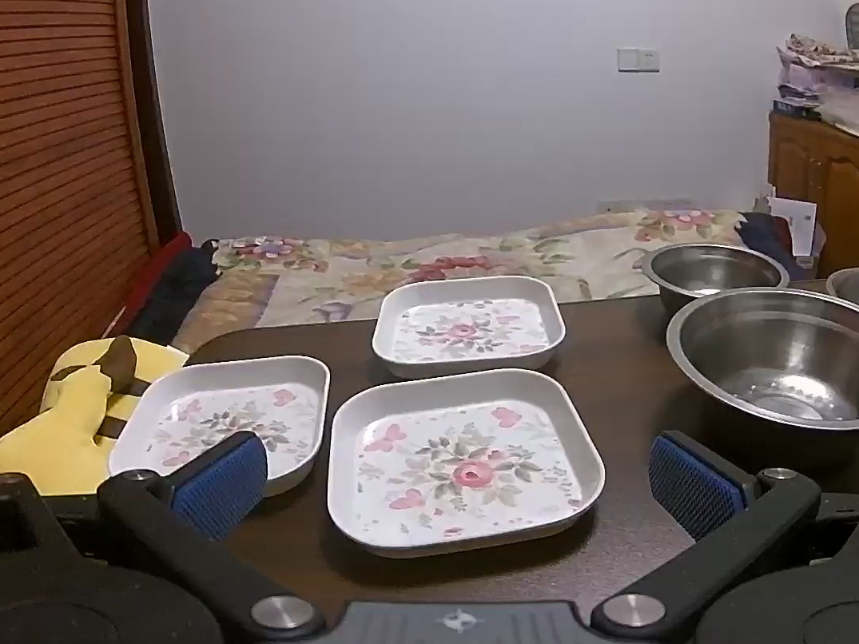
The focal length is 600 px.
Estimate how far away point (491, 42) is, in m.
2.081
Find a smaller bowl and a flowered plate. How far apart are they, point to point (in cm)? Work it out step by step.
Smaller bowl: at (708, 269), depth ≈ 53.8 cm
Flowered plate: at (447, 464), depth ≈ 35.5 cm
Gap in the image plane ≈ 27.7 cm
Depth gap = 53.8 - 35.5 = 18.3 cm
Total distance = sqrt(gap in the image plane^2 + depth gap^2) = sqrt(27.7^2 + 18.3^2) = 33.2 cm
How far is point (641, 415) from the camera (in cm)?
38.7
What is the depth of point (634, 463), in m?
0.344
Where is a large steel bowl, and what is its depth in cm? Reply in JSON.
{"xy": [801, 371], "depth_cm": 38.6}
